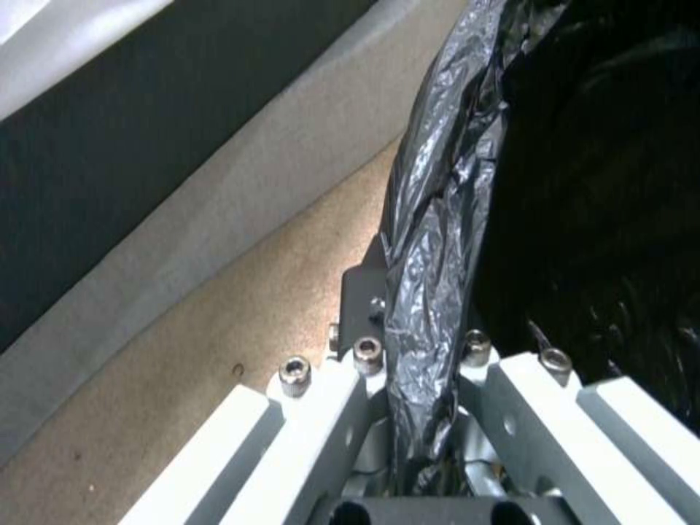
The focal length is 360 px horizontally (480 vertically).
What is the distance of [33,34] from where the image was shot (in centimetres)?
21.0

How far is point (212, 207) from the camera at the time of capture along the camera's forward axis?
0.473 metres

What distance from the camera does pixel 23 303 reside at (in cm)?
28.8

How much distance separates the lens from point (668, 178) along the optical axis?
177 millimetres

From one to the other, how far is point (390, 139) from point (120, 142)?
0.447 meters

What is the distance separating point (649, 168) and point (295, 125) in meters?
0.398

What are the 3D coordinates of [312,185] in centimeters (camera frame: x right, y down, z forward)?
(-5.9, -9.8, 56.8)

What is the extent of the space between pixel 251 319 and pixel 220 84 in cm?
24.3

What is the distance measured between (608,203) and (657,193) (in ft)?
0.069

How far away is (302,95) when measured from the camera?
1.537ft

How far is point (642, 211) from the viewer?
0.189m

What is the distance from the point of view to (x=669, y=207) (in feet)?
0.598

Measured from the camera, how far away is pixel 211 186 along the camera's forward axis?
45.5 centimetres

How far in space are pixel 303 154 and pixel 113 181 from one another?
26.8 centimetres

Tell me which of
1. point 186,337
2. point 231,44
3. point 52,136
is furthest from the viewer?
point 186,337

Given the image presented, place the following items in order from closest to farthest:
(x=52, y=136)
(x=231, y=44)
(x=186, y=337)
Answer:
(x=52, y=136), (x=231, y=44), (x=186, y=337)

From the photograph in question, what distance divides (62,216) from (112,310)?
20.3 centimetres

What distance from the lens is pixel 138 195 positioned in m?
0.330

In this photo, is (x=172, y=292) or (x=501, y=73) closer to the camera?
(x=501, y=73)

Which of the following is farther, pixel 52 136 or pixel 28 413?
pixel 28 413

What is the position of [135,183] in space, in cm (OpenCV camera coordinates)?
(-19.5, -5.8, 32.2)

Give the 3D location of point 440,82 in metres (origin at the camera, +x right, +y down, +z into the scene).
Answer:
(0.029, -0.043, 0.111)

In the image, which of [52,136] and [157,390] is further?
[157,390]
